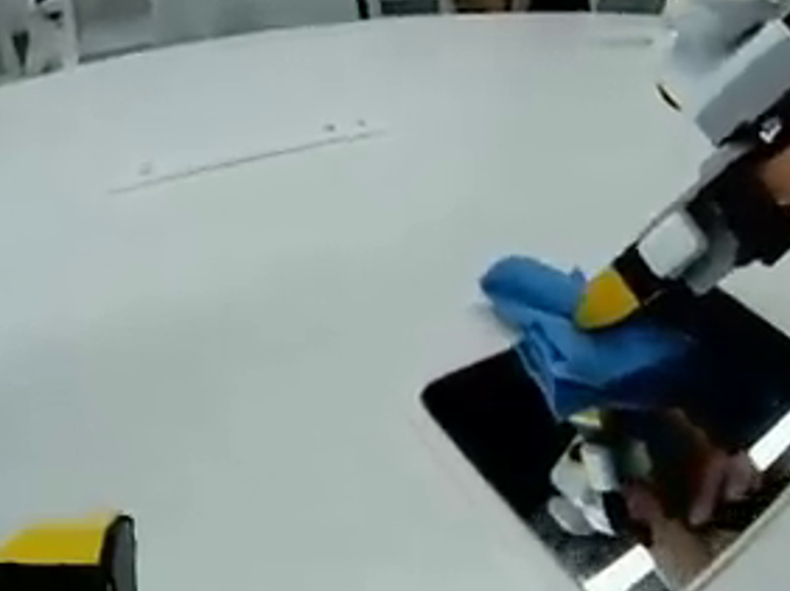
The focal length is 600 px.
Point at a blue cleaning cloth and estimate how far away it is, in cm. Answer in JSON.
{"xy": [631, 362], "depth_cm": 30.7}
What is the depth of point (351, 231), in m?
0.455
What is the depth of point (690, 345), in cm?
32.0
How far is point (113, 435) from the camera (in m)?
0.272
